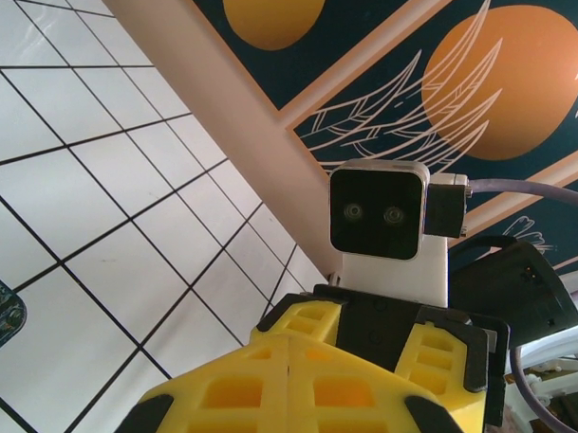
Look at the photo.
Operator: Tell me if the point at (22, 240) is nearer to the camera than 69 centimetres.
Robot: yes
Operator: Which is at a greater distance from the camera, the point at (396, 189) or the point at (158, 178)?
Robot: the point at (158, 178)
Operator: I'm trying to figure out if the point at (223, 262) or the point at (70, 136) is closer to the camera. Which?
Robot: the point at (70, 136)
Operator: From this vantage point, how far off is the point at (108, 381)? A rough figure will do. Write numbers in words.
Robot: twenty-nine centimetres
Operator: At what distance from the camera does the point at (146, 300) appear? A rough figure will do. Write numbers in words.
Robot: thirty-six centimetres
